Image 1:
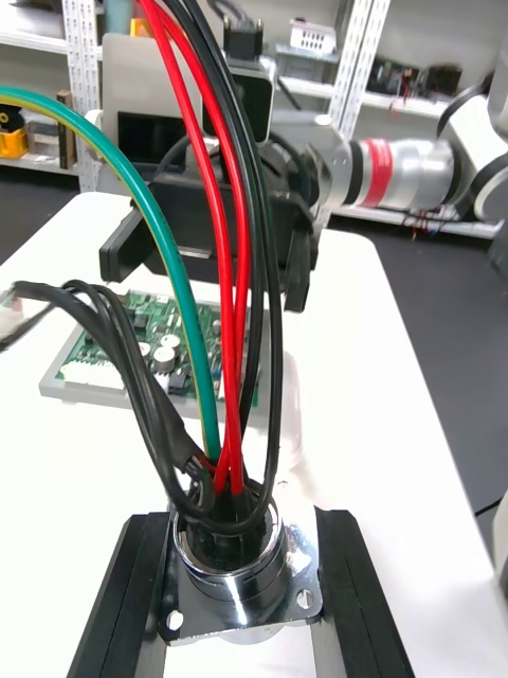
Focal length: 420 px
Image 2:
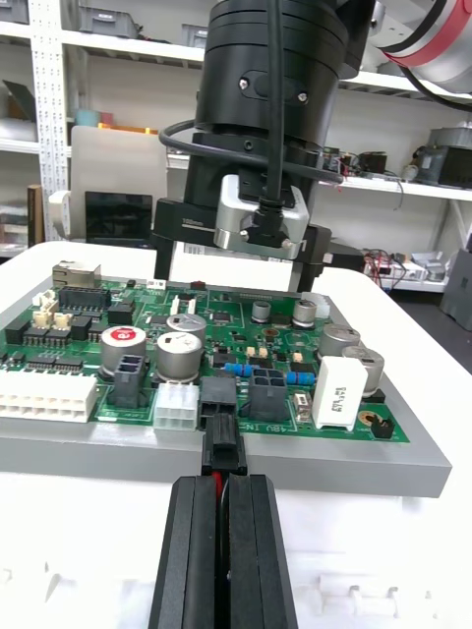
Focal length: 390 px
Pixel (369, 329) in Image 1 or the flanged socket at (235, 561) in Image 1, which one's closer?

flanged socket at (235, 561) in Image 1

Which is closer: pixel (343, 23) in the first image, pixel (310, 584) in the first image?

pixel (310, 584) in the first image

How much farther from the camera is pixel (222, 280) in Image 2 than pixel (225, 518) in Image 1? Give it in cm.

61.9

